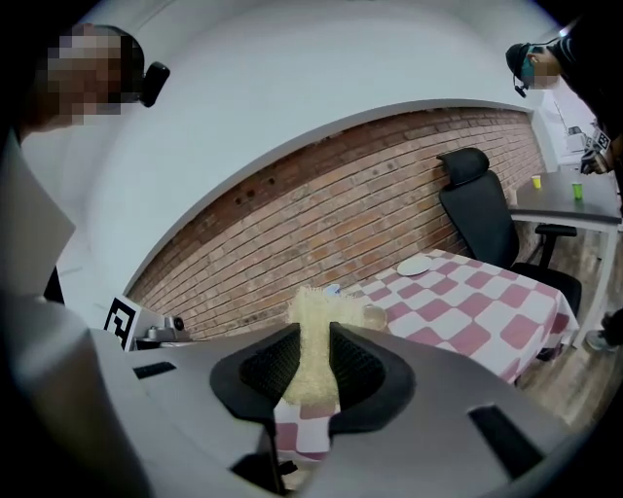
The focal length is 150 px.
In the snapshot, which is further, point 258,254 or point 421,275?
point 258,254

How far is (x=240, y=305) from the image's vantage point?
785 mm

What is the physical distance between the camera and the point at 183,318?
85.4cm

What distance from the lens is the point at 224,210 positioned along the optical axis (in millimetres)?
693

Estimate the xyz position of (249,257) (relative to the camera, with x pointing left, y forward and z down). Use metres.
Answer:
(0.338, 0.729, 0.033)

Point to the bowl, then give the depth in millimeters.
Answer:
[375,313], 415 millimeters

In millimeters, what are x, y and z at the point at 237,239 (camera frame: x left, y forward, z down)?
(406, 717, -59)

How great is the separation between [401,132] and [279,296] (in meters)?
1.09

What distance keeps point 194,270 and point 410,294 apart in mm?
1140

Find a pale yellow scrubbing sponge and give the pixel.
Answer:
(313, 358)

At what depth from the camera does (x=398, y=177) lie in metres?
0.62

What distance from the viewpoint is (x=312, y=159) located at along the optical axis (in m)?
0.63

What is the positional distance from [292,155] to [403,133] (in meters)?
0.59

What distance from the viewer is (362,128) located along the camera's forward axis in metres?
0.59

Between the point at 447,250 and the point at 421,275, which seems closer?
the point at 421,275

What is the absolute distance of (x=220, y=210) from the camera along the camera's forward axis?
694mm

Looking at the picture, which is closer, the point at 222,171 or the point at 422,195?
the point at 222,171

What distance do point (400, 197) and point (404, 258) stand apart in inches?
12.00

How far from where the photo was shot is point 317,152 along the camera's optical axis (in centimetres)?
62.3
